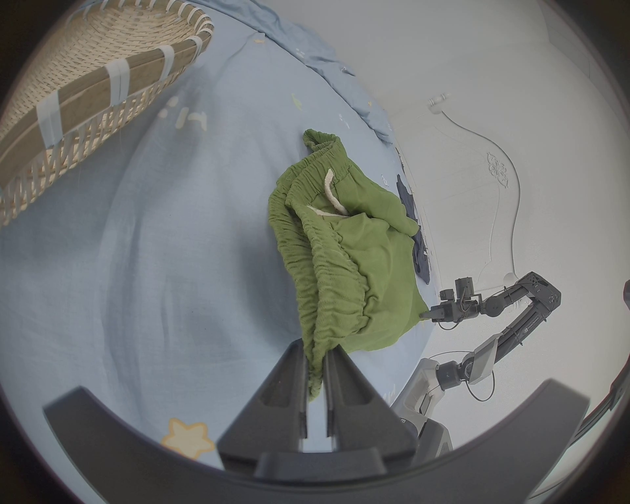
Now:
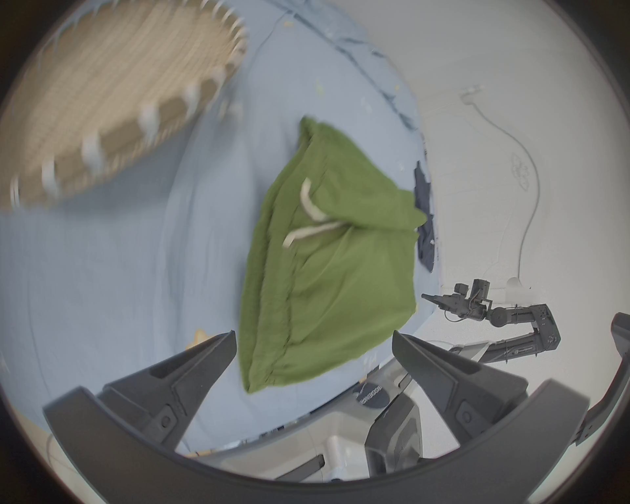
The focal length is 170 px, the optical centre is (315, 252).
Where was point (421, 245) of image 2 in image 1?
[416, 258]
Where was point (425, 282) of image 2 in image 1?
[425, 293]
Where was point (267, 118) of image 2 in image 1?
[239, 129]
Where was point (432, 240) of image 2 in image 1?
[424, 251]
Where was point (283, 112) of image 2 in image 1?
[258, 123]
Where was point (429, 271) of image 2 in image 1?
[426, 282]
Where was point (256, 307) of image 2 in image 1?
moved
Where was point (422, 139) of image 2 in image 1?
[397, 153]
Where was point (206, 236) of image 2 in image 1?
[160, 291]
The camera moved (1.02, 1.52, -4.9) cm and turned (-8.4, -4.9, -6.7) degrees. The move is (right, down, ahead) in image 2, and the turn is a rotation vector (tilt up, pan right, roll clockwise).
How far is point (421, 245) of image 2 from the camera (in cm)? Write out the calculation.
Match in image 1: (416, 258)
Lens distortion: too large to triangulate
Depth by eye ~ 54.9 cm
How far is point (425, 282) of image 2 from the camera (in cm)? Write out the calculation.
Match in image 1: (425, 293)
Lens distortion: too large to triangulate
Depth by eye ~ 60.4 cm
